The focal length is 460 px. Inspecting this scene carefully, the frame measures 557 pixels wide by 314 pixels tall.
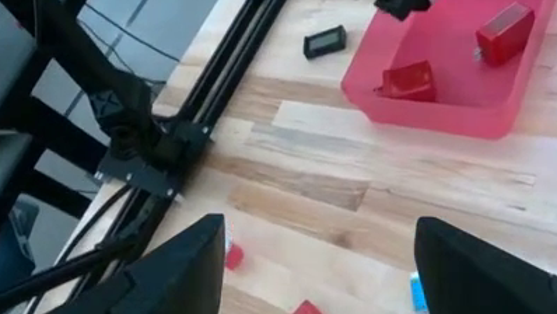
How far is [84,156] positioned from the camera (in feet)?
3.44

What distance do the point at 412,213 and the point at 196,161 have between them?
0.35 m

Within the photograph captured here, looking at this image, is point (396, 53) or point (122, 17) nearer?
point (396, 53)

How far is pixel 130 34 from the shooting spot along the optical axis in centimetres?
312.9

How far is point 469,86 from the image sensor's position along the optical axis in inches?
20.61

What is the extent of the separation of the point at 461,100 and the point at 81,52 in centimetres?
44.2

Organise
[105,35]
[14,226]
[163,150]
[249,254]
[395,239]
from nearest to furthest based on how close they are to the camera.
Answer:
[395,239] → [249,254] → [163,150] → [14,226] → [105,35]

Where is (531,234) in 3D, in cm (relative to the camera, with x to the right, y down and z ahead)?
(23.4, 7.2, 41.6)

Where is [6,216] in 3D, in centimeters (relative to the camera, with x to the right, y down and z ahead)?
(-53.5, 11.7, 88.5)

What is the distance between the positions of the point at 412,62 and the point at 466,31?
74 millimetres

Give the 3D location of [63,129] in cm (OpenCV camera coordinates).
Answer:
(-47.6, -6.1, 100.2)

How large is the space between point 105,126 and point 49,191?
106.4 centimetres

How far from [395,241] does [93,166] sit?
0.82 m

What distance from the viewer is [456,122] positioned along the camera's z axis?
1.559ft

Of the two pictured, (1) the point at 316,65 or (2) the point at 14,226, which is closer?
(1) the point at 316,65

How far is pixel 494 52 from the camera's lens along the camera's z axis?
50.0cm

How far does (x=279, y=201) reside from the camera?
58.2cm

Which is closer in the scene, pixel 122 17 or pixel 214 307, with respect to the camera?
pixel 214 307

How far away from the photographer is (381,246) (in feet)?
1.58

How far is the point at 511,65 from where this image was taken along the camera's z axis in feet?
1.67

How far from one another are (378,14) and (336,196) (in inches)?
9.29

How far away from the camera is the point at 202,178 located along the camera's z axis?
677 mm

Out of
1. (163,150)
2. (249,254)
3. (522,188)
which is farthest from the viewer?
(163,150)
